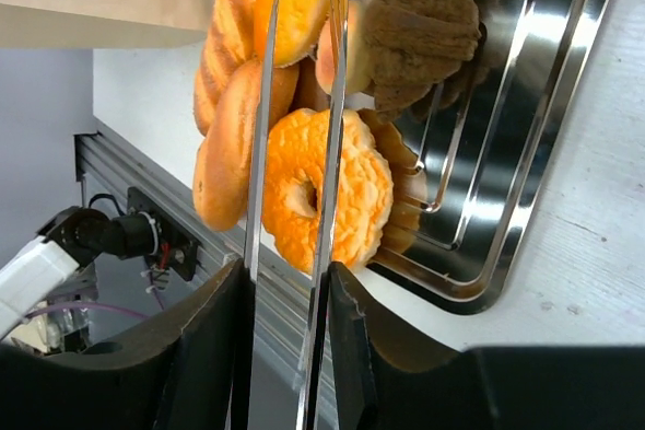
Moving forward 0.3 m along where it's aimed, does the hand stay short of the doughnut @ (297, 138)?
No
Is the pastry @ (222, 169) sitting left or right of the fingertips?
Left, no doubt.
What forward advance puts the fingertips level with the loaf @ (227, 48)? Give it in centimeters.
29.0 cm along the approach axis.
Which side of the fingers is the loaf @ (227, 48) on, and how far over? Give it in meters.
My estimate is 0.066 m left.
